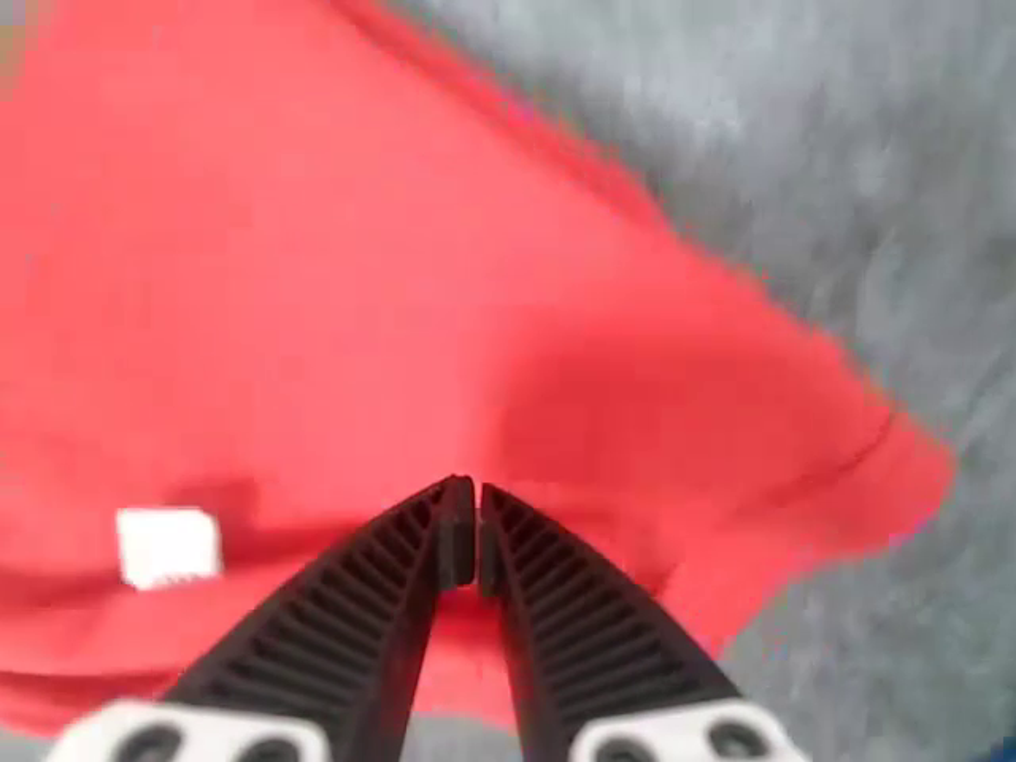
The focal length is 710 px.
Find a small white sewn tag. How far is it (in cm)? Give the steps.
Pixel: (167, 545)
Edge pixels: (117, 550), (219, 544)
Span in pixels = sqrt((219 - 117)**2 + (550 - 544)**2) = 102 px
Actual span ~ 2.5 cm
Depth = focal length * actual span / span in pixels = 710 * 2.5 / 102 = 17.4 cm
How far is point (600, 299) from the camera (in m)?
0.15
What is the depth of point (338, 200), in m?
0.15
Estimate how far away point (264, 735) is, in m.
0.07
